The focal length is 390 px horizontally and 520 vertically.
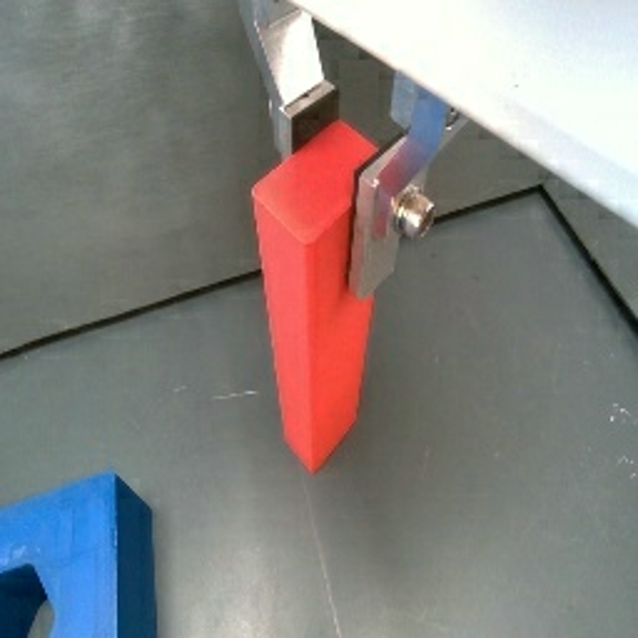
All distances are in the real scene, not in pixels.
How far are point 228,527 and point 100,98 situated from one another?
0.217m

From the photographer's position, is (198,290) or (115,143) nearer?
(115,143)

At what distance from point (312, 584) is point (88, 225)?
223mm

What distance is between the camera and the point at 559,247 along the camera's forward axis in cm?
31.2

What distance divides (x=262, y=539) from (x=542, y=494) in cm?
16.5

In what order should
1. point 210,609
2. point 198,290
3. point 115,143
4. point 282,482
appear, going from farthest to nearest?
point 198,290 → point 115,143 → point 282,482 → point 210,609

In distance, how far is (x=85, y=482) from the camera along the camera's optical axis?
0.183 m

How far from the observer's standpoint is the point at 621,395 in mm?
257

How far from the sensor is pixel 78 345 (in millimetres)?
273

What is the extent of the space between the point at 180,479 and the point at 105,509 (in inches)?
2.29

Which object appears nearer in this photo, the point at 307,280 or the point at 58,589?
the point at 307,280

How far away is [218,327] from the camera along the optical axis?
0.917 ft

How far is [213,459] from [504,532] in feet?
0.568

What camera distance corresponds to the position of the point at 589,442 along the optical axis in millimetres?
243

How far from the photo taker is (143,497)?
0.751ft

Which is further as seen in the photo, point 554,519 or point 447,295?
point 447,295

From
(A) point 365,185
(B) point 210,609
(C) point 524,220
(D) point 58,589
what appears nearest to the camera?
(A) point 365,185

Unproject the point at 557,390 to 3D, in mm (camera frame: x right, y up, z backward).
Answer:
(164, -34, -258)

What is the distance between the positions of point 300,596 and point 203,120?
0.759ft

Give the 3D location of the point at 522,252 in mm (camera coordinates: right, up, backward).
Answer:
(168, 41, -310)

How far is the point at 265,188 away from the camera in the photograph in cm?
13.4

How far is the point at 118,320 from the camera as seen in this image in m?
0.282

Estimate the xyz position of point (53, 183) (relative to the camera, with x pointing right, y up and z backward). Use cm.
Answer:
(-16.8, 6.8, -25.2)
